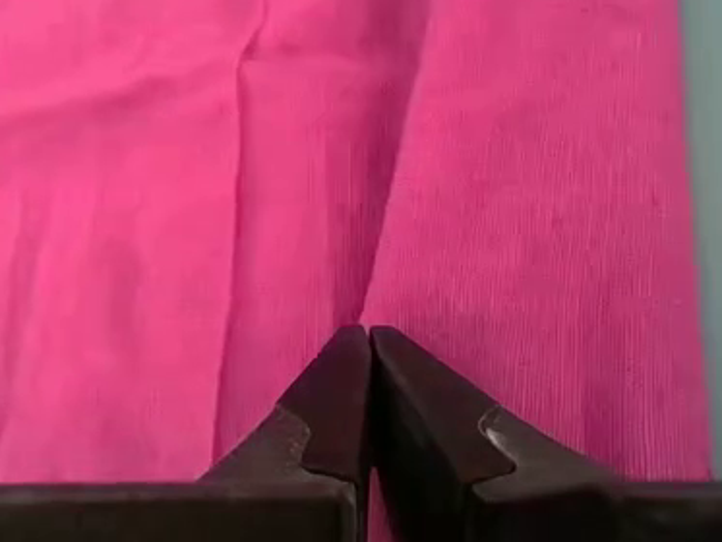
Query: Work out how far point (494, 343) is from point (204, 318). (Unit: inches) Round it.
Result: Around 2in.
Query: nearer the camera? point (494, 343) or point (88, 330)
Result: Point (494, 343).
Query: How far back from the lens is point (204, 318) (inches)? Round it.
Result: Around 5in.
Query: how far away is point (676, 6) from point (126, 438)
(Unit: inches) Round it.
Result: Around 6in.
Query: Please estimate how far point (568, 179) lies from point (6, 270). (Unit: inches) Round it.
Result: Around 5in.
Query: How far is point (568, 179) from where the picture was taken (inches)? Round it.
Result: Around 5in.
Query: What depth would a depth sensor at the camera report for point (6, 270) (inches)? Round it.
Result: Around 6in.
